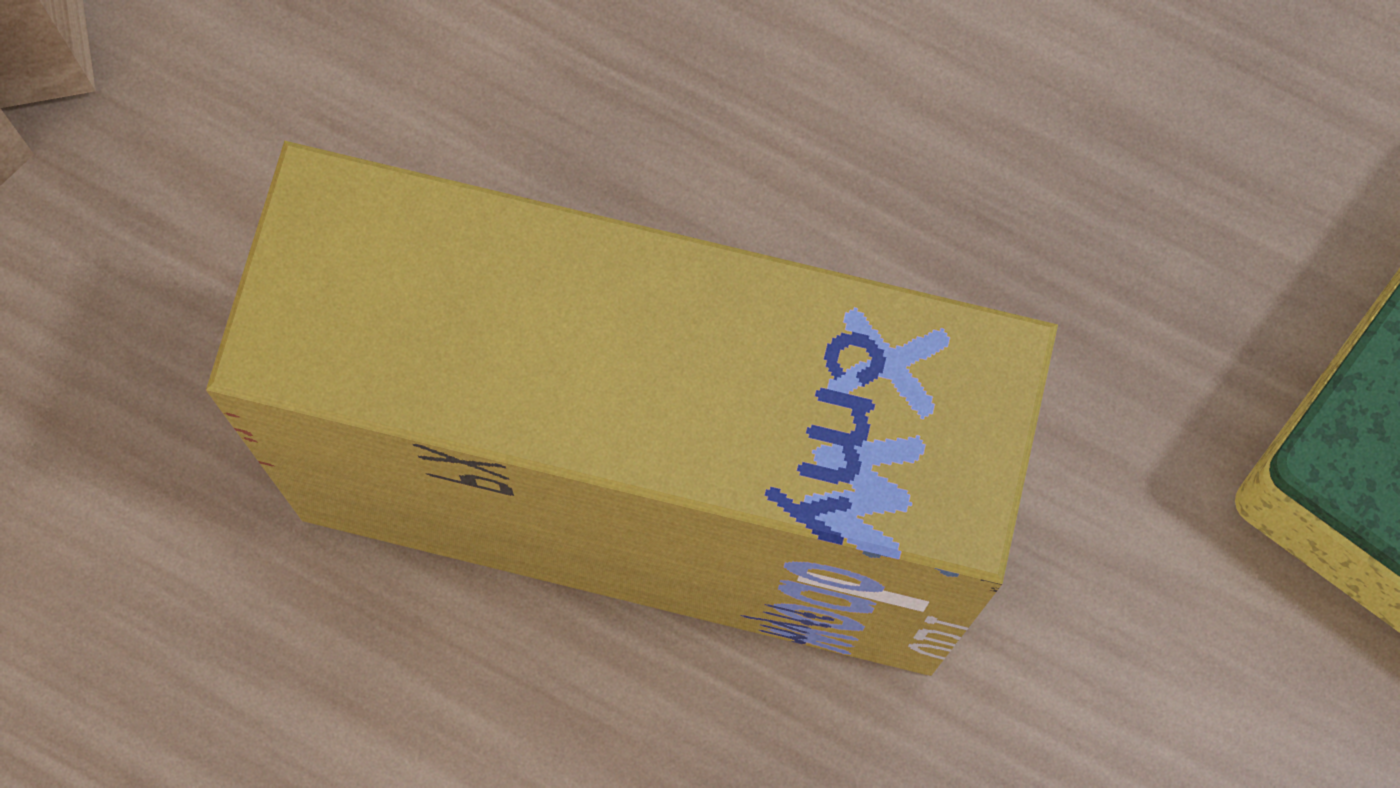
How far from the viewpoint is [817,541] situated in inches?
9.75

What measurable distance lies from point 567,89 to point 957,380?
4.15 inches

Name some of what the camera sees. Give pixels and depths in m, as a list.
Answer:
- box (631, 408): 0.249 m

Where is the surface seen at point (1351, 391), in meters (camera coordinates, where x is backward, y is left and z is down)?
(-0.297, -0.084, 0.000)

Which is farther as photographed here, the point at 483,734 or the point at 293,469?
the point at 483,734

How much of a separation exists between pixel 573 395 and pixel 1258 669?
11.7 cm

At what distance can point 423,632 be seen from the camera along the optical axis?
0.313 meters

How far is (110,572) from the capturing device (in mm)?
315

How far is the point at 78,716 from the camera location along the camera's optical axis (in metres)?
0.309

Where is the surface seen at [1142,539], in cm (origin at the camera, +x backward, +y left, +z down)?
(-31.8, -6.1, 2.0)

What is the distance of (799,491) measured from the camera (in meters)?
0.247

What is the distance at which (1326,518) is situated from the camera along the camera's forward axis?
296 mm

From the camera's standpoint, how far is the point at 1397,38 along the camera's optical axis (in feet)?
1.110

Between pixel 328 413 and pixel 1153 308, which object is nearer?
pixel 328 413

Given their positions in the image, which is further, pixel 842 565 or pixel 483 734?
pixel 483 734

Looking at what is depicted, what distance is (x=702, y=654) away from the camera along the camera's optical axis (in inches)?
12.32

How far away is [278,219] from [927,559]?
0.081m

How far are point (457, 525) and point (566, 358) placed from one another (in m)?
0.048
